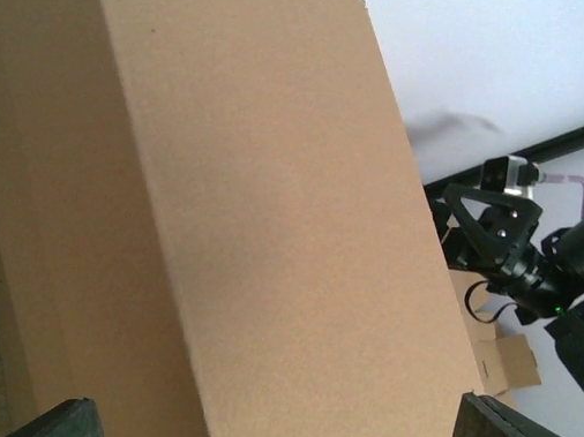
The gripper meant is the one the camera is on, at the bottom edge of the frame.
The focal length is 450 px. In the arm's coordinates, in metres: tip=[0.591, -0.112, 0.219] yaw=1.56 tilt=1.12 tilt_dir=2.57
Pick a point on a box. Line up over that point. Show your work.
Box: at (214, 249)
Spot straight below the gripper: (223, 428)
Error right in the image ~ -0.006 m
Error up in the image ~ 0.044 m
Image right, in the arm's axes = (cos(yaw), sin(yaw)) = (cos(1.56), sin(1.56)) = (0.011, 1.000)
Image up, in the arm's axes = (-sin(yaw), cos(yaw)) = (-1.000, 0.011)
Move = error right * image right + error up * image up = -0.006 * (0.011, 1.000) + 0.044 * (-1.000, 0.011) = (-0.044, -0.006) m
Goal = tip + move = (0.591, -0.112) + (-0.044, -0.006) = (0.547, -0.118) m
Distance to move = sqrt((-0.044)**2 + (-0.006)**2) = 0.044 m
Already lined up (within 0.02 m)? 0.044 >= 0.02, so no
